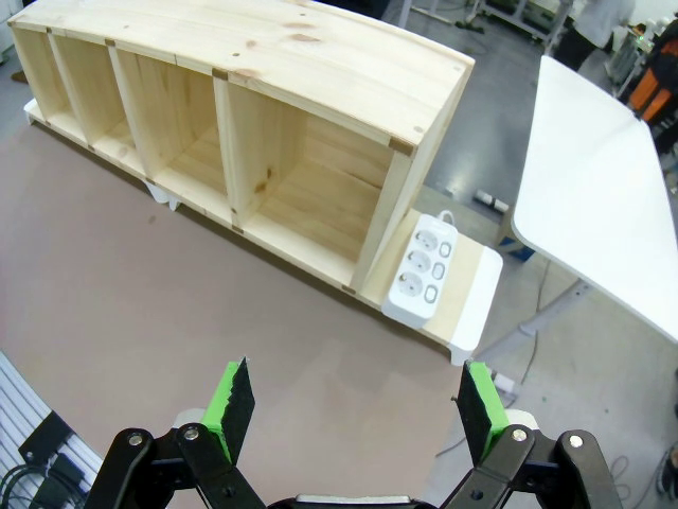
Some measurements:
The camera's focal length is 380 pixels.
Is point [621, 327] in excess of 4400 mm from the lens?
no
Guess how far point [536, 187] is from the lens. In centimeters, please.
Its depth is about 85.0 cm.
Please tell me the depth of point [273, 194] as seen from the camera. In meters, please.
Somewhere near 0.596 m.
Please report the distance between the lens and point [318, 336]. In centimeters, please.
56.5 cm.
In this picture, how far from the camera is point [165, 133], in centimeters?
Looks like 55.6 cm.
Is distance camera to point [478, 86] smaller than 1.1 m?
no
